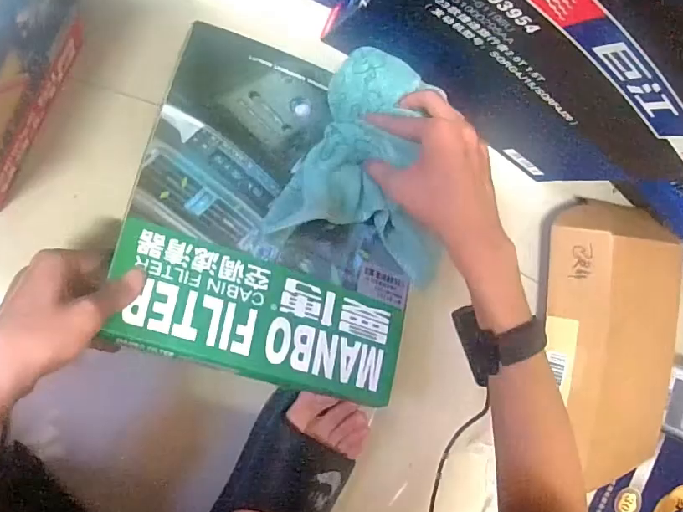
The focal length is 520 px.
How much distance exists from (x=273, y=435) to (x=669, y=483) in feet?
2.21

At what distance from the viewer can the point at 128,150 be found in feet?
1.48

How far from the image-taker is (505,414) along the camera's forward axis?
0.37 meters

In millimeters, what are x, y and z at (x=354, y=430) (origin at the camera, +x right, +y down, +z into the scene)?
(16, 175, 501)

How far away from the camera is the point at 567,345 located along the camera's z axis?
61.2cm

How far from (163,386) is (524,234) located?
0.49 metres

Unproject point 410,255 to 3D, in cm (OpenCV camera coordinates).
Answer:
(6.3, -0.1, 47.4)

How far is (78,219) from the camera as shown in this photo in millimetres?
424

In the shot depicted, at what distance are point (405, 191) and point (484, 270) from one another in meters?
0.09

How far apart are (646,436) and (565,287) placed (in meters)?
0.32

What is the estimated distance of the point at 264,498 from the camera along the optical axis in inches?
18.27

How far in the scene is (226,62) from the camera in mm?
437

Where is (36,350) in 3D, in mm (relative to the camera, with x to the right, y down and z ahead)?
(-177, 50, 259)

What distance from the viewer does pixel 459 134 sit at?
0.40m

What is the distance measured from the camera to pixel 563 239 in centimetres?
60.2

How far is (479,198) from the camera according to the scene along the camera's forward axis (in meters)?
0.40
